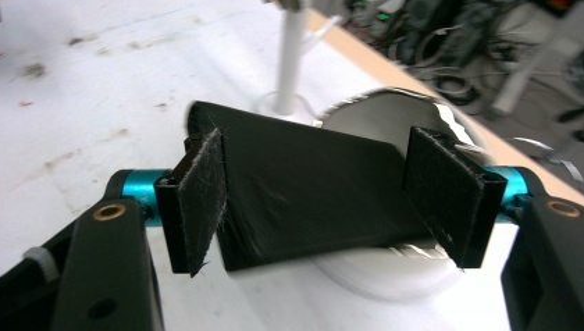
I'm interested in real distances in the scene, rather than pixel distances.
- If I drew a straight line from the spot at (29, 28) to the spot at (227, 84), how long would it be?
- 27.1 cm
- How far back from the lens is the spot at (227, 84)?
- 36.5 cm
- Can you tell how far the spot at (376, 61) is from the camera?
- 45.1 cm
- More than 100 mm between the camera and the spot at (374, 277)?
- yes
